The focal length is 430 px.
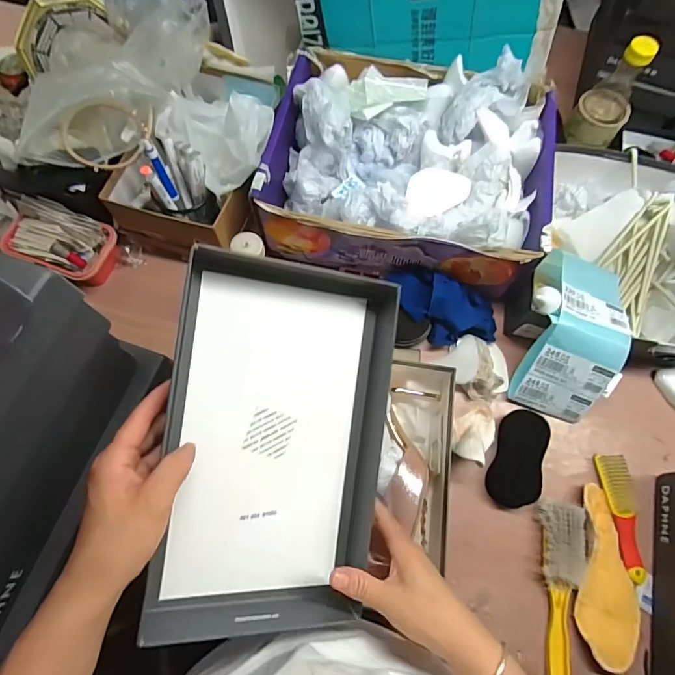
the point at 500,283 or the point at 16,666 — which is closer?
the point at 16,666

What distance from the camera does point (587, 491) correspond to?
57.6 cm

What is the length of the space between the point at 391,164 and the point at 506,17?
240 mm

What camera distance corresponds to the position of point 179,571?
358mm

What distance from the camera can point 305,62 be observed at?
0.675m

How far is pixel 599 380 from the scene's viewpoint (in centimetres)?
57.4

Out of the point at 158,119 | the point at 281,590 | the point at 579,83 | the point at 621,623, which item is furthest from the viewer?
the point at 579,83

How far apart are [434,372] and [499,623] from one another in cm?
32.3

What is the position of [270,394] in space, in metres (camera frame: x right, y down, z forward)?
(-0.062, 0.053, 0.394)

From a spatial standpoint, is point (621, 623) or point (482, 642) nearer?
point (482, 642)

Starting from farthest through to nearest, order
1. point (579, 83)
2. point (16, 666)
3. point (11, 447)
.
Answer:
point (579, 83), point (11, 447), point (16, 666)

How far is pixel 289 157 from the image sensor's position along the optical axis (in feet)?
2.206

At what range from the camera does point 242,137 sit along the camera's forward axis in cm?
56.8

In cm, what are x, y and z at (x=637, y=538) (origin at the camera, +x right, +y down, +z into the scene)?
(41.2, 27.6, 58.6)

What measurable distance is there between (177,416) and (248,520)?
11.3cm

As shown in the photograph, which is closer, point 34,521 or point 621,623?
point 34,521

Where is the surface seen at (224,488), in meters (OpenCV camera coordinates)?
(-0.098, 0.131, 0.370)

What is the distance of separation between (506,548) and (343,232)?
1.552 feet

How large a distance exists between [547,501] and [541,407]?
0.130 meters

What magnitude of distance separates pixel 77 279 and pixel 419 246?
20.24 inches

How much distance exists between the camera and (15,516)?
339 millimetres

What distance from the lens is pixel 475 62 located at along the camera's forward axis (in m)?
0.648

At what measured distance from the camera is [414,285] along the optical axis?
64.8cm
